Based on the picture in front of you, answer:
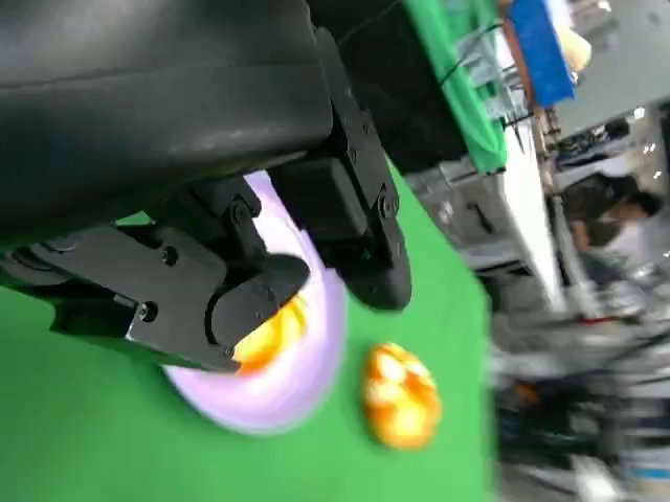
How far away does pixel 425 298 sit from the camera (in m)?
0.587

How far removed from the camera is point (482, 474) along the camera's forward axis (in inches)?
21.83

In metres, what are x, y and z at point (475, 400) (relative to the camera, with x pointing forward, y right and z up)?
(0.614, 0.202, -0.221)

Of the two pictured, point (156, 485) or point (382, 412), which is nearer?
point (156, 485)

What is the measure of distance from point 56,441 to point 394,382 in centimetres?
28.6

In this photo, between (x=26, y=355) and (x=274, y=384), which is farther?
(x=274, y=384)

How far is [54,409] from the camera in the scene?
201 mm

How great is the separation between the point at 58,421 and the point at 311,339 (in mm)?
200

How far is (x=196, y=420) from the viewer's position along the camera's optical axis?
0.258 meters

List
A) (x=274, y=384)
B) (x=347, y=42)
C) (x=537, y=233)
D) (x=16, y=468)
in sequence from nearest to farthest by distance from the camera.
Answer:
(x=16, y=468) < (x=274, y=384) < (x=347, y=42) < (x=537, y=233)

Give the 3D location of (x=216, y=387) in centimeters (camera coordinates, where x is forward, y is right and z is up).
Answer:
(27.3, -8.3, -9.0)

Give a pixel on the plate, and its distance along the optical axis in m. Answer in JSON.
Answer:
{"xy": [313, 344], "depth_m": 0.365}

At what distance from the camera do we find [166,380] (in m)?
0.252

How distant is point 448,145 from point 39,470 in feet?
2.910

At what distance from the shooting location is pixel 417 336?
0.532m

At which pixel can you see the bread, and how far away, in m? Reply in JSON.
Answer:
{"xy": [266, 336], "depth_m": 0.307}

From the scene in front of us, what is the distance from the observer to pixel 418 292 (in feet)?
1.885

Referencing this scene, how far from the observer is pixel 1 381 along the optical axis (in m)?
0.189

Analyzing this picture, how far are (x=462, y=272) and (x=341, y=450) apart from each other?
1.536 ft
